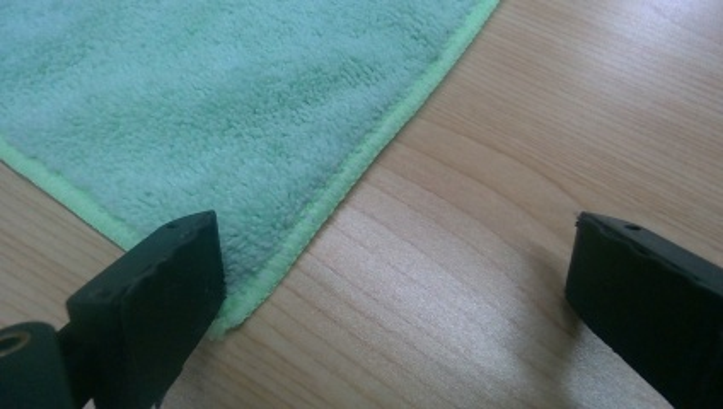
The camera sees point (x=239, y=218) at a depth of 101 millimeters.
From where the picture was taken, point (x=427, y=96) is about 128 millimeters away.
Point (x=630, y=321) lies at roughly 69 millimeters from the camera.
